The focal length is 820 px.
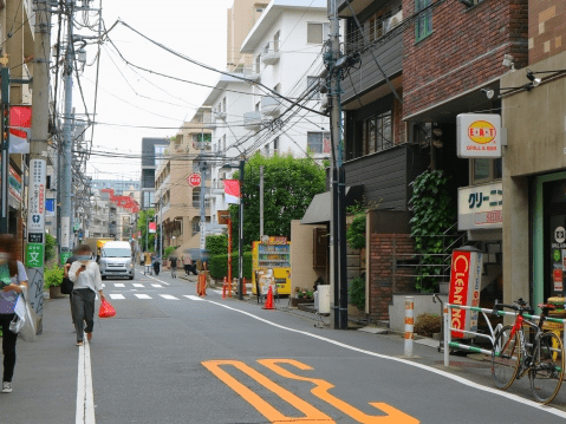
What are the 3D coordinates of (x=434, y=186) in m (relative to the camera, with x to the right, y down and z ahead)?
(3.78, -0.65, 20.59)

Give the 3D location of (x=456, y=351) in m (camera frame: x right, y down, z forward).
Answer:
(3.07, 2.46, 14.55)

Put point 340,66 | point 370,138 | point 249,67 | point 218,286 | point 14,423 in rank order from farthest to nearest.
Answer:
point 249,67 > point 218,286 > point 370,138 > point 340,66 > point 14,423

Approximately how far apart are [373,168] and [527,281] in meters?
10.3

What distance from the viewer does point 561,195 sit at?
13.8m

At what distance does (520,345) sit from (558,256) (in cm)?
442

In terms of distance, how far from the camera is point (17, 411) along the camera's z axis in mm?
8471

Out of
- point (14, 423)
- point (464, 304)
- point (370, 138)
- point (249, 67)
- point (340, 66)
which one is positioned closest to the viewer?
point (14, 423)

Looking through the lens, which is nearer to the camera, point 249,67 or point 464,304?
point 464,304

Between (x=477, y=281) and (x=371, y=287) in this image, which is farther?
(x=371, y=287)

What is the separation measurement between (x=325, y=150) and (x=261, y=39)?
1387cm

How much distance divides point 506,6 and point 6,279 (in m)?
11.0

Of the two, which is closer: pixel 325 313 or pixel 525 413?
pixel 525 413

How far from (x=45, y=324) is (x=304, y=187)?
28449 mm

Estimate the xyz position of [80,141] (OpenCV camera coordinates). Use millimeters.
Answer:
(-11790, -4137, 47877)

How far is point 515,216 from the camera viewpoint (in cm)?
1463

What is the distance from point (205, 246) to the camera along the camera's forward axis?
54.2m

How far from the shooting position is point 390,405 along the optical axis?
8626mm

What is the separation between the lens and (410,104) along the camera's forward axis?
20.1 metres

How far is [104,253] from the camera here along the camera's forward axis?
186ft

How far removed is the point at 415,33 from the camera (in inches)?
796

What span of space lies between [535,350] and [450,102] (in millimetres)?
9322

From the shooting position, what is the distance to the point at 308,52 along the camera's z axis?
57985 mm
